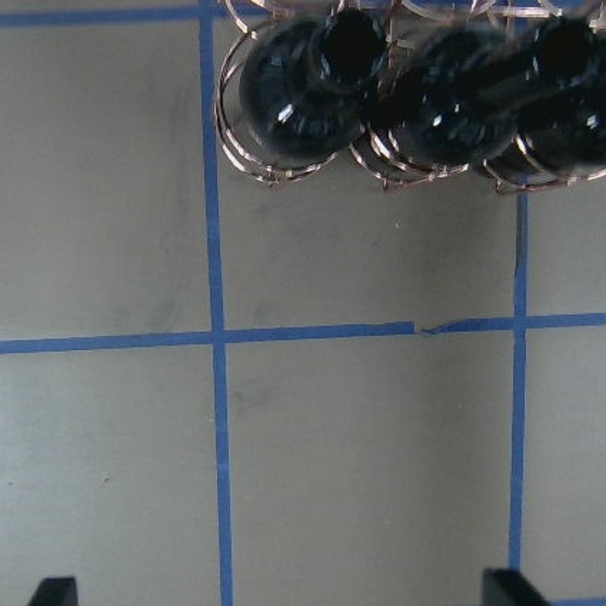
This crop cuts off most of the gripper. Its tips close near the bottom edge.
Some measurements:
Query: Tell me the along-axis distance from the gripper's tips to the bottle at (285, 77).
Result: approx. 17.4 cm
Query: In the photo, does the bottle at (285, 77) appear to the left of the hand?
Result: no
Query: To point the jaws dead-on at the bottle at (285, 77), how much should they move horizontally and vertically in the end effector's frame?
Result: right 1.6 cm, up 17.1 cm
